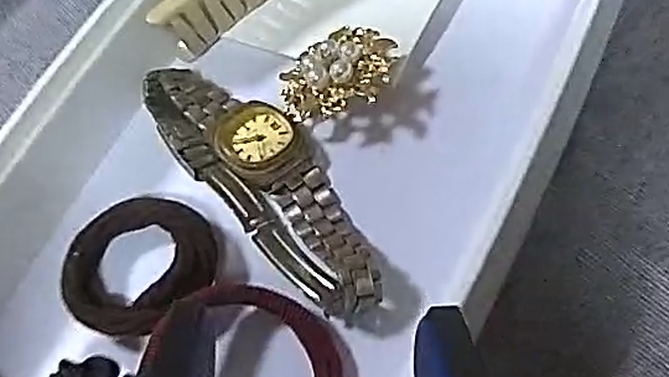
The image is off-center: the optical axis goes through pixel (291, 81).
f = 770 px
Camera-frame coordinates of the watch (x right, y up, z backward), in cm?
(-1.8, -0.6, -21.7)

